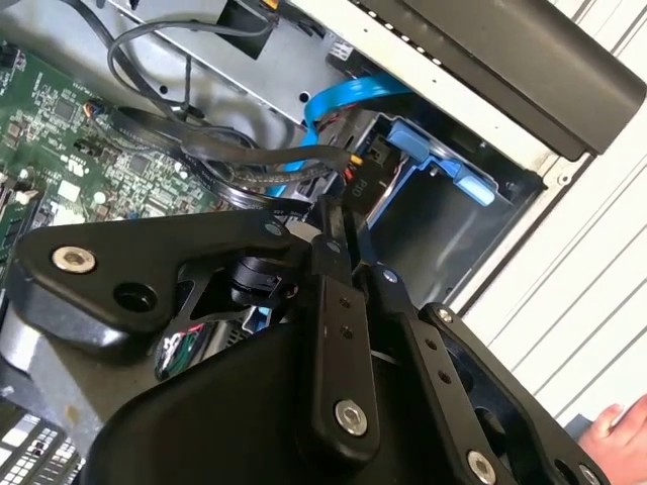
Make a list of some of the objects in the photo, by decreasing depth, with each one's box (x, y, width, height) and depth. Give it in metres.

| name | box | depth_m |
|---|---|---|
| green circuit board | [0, 36, 223, 235] | 0.289 |
| black cable | [200, 125, 62, 25] | 0.284 |
| black cable | [88, 114, 68, 41] | 0.280 |
| blue flat cable | [268, 74, 142, 122] | 0.142 |

